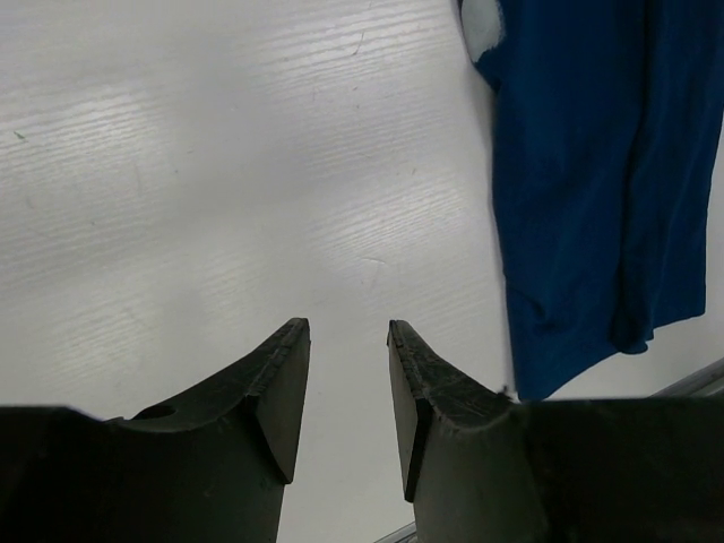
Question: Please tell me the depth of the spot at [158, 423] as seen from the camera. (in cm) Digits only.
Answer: 6.3

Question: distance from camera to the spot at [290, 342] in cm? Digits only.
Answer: 12.1

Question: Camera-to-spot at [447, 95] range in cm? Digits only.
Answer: 24.8

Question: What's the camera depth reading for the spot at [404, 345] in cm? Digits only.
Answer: 11.4

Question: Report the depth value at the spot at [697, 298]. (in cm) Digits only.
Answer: 37.5

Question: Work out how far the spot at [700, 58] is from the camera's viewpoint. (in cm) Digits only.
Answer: 29.4

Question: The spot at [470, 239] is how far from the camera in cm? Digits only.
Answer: 28.5

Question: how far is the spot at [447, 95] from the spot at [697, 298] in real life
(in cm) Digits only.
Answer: 29.5

